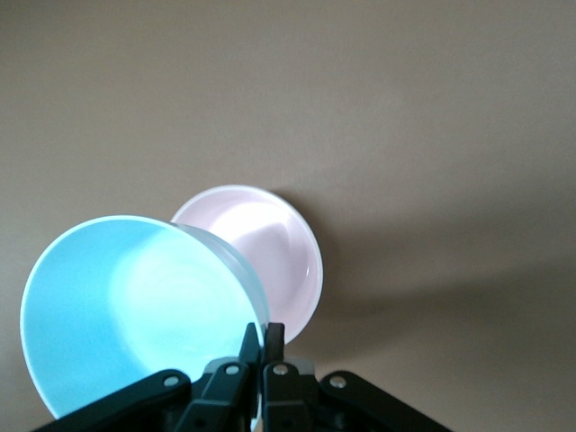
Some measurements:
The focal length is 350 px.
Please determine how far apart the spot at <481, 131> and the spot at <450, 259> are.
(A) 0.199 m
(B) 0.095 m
(B) 0.095 m
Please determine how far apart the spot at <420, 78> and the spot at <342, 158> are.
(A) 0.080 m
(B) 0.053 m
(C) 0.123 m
(A) 0.080 m
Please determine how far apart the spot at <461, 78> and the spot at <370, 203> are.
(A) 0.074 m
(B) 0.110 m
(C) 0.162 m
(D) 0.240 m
(B) 0.110 m
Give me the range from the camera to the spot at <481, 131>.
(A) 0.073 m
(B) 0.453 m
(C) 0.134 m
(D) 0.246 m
(D) 0.246 m
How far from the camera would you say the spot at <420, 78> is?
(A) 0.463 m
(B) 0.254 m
(B) 0.254 m
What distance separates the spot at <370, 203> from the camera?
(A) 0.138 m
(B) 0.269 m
(B) 0.269 m
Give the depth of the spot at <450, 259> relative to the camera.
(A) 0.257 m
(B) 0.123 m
(A) 0.257 m
